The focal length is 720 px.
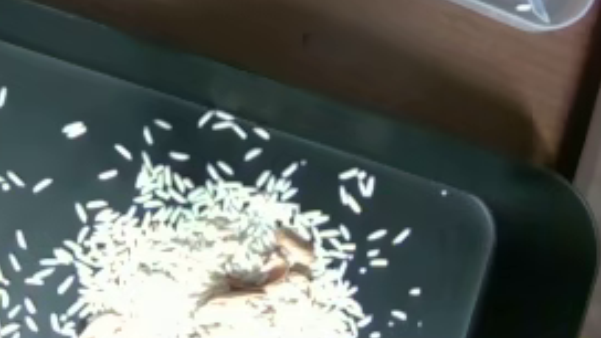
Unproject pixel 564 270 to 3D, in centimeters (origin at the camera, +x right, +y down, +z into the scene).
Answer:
(7.8, 3.0, 24.0)

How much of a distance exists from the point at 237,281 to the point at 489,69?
0.378 feet

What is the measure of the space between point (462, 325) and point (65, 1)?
176 mm

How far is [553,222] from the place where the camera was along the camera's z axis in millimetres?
244

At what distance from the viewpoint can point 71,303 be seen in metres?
0.230

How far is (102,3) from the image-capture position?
235 millimetres

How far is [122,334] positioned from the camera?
231 mm

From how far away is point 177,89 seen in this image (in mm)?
233

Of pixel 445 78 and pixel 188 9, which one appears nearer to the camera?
pixel 188 9

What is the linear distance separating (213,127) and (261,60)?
0.029 m

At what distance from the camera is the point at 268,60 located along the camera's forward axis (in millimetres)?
250

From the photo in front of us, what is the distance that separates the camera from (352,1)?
0.838 feet

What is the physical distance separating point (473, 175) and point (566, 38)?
0.066 meters

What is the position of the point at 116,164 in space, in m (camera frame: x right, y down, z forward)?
(-0.062, -0.001, 0.234)

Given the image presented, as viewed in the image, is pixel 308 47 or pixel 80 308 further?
pixel 308 47

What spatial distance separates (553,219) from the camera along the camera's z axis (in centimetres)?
24.4

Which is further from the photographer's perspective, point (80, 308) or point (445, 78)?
point (445, 78)

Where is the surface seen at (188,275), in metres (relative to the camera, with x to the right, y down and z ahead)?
(-0.037, 0.035, 0.234)

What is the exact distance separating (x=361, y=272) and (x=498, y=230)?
0.163ft

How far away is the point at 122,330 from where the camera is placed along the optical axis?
23.1 cm

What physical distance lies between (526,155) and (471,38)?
0.148ft
